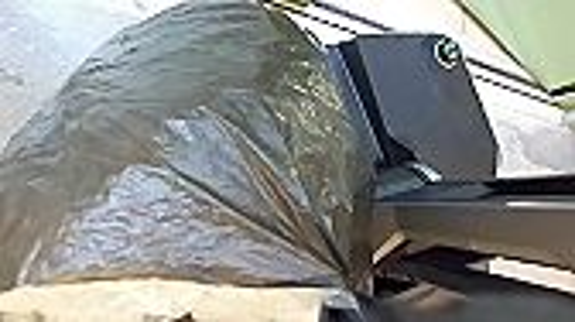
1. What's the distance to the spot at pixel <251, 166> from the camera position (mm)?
137
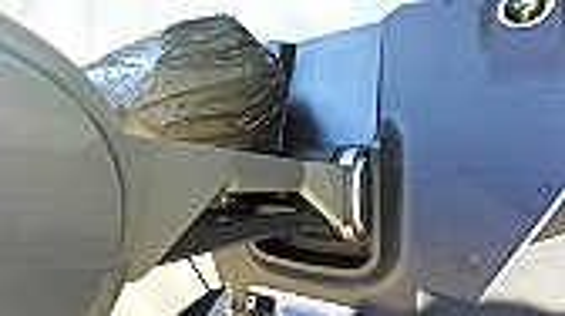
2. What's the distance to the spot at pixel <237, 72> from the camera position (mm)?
409
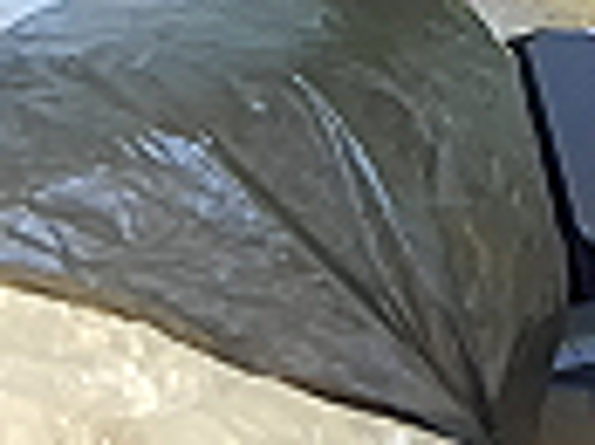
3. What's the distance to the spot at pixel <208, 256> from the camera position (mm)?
143
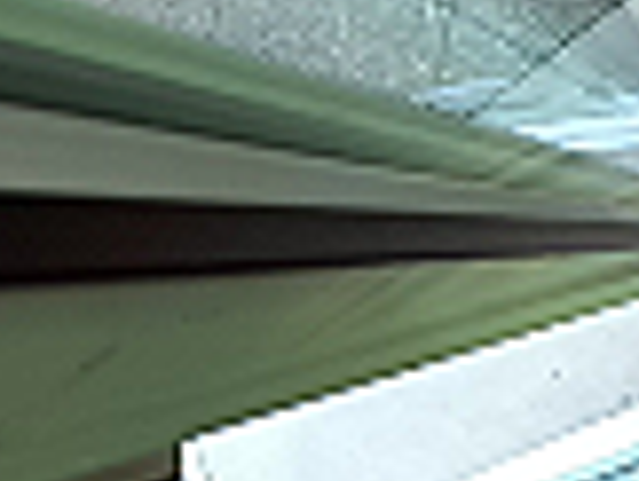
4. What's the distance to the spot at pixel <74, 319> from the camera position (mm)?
152
